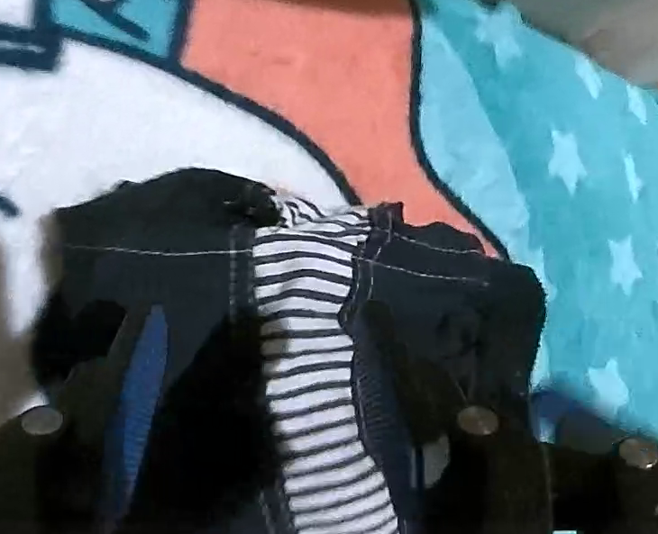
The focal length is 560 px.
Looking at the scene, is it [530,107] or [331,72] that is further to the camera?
[530,107]

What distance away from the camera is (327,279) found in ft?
0.581

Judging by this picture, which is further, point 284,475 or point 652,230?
point 652,230

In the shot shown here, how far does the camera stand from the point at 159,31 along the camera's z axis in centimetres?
19.3

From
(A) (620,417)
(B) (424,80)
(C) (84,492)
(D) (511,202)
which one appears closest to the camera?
(C) (84,492)

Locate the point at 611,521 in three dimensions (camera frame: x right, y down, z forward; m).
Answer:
(0.041, 0.038, 0.067)

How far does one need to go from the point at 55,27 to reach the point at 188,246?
9.7 centimetres

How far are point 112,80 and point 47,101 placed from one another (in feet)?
0.086

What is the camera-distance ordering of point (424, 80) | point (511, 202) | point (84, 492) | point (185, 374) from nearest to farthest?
point (84, 492) → point (185, 374) → point (424, 80) → point (511, 202)

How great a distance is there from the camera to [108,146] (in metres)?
0.178

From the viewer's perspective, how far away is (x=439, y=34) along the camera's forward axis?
11.71 inches

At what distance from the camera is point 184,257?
0.528 ft

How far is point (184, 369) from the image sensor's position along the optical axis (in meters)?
0.157

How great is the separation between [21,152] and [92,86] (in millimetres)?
36

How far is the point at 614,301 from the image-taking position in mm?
388

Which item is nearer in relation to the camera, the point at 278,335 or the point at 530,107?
the point at 278,335

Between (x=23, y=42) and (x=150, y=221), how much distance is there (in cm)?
8.2

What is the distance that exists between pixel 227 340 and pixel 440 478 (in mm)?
97

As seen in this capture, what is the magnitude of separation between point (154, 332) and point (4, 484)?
0.052m

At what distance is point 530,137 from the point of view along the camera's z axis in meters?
0.345

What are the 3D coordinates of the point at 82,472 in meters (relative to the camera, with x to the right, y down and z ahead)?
(-0.034, 0.031, 0.070)

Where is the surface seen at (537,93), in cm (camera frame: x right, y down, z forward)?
(15.2, -11.7, 36.1)

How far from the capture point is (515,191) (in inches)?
12.76
